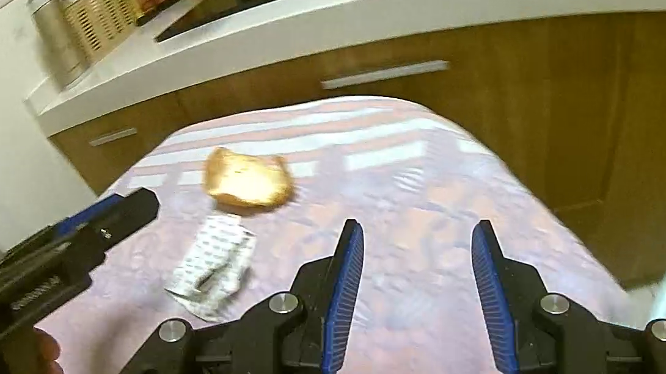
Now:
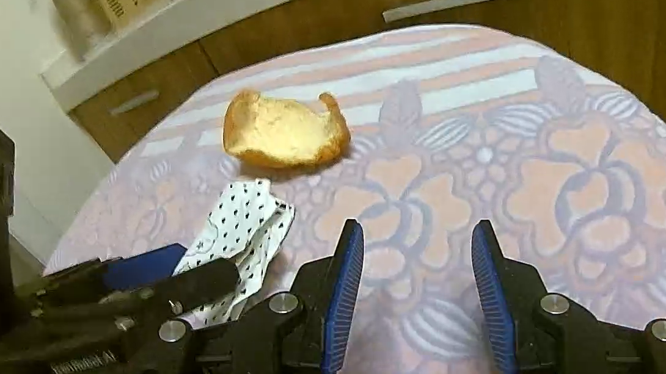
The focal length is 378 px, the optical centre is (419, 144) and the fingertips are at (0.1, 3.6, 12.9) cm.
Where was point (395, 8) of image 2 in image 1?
[331, 79]
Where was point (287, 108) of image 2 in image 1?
[249, 162]
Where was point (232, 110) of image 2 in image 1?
[210, 161]
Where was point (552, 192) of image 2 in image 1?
[424, 232]
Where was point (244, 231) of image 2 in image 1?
[221, 251]
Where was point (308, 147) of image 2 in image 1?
[265, 192]
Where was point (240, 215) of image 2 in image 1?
[217, 239]
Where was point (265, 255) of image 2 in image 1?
[238, 269]
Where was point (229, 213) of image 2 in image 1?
[209, 237]
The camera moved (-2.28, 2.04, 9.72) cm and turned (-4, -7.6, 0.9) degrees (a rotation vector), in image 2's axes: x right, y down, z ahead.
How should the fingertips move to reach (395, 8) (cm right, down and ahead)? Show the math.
Same point in image 1: (331, 79)
Lens distortion: too large to triangulate
Estimated depth ≈ 33.2 cm
Right of the camera ≈ -2.2 cm
Down from the camera ≈ -12.5 cm
From the fingertips = (right, down, depth) - fingertips = (-2.2, -12.5, 33.2) - (0.1, 3.6, 12.9) = (-2.3, -16.1, 20.3) cm
Would closing now pinch that exact spot? no
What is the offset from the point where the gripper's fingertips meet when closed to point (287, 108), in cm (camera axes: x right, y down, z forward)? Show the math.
Same point in image 1: (249, 162)
Lens distortion: too large to triangulate
Estimated depth ≈ 24.6 cm
Right of the camera ≈ -9.0 cm
Down from the camera ≈ -2.4 cm
From the fingertips = (right, down, depth) - fingertips = (-9.0, -2.4, 24.6) - (0.1, 3.6, 12.9) = (-9.1, -6.0, 11.7) cm
Would closing now pinch that exact spot? no
